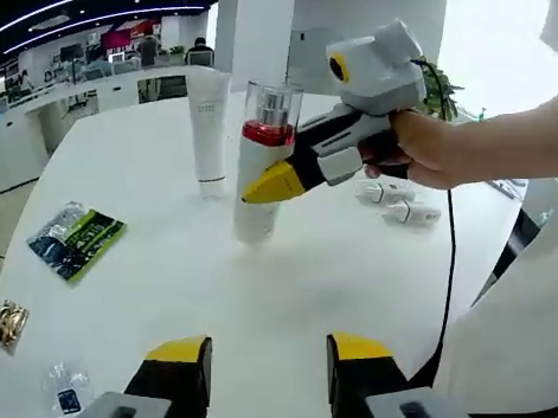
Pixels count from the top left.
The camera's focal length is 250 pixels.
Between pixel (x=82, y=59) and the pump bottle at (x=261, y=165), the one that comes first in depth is the pump bottle at (x=261, y=165).
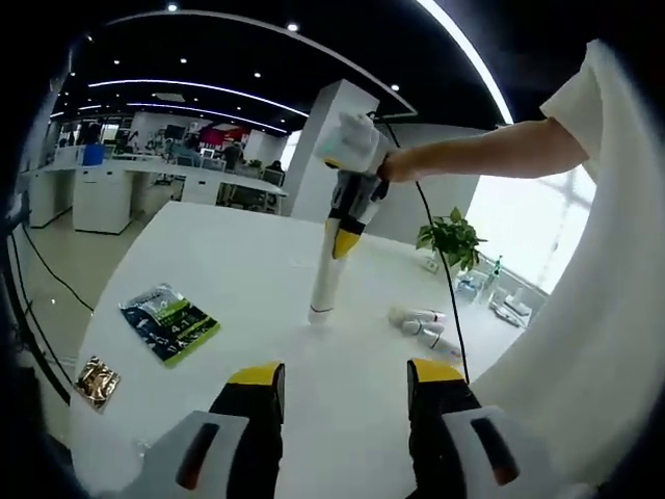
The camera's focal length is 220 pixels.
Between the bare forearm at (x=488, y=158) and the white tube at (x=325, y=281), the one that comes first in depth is the bare forearm.
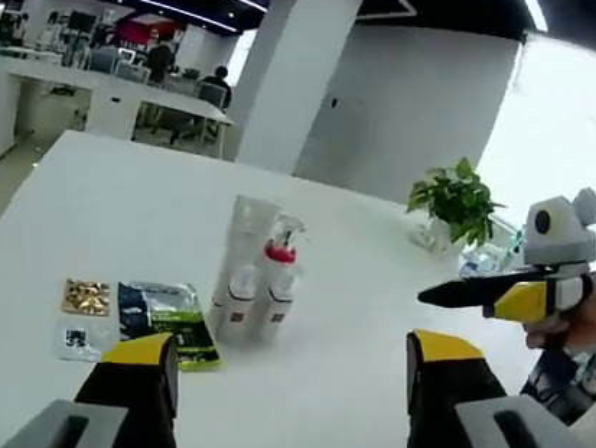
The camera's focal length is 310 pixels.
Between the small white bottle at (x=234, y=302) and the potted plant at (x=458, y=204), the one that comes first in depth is the small white bottle.
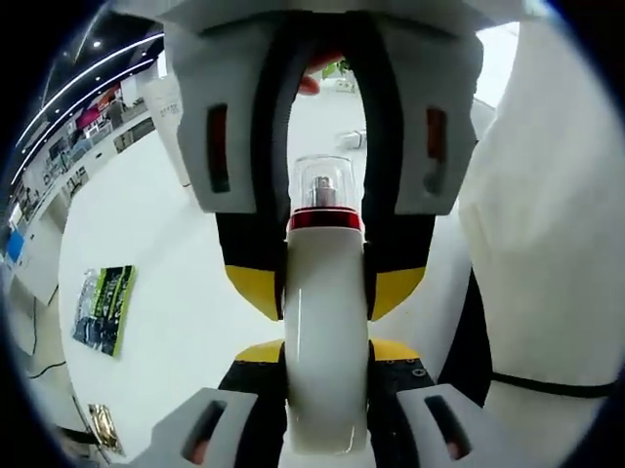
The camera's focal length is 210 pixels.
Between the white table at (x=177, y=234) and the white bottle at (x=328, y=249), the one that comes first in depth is the white bottle.
